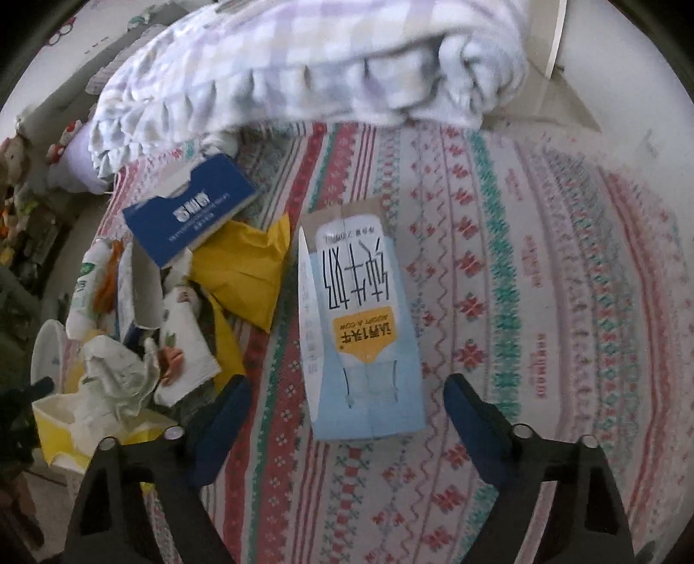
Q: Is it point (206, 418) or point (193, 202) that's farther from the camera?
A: The farther one is point (193, 202).
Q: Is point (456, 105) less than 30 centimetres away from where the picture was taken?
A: Yes
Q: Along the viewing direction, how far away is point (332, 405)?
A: Its depth is about 10.7 centimetres.
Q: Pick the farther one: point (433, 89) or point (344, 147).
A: That's point (344, 147).
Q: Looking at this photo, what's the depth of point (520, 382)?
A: Looks like 12.5 centimetres.
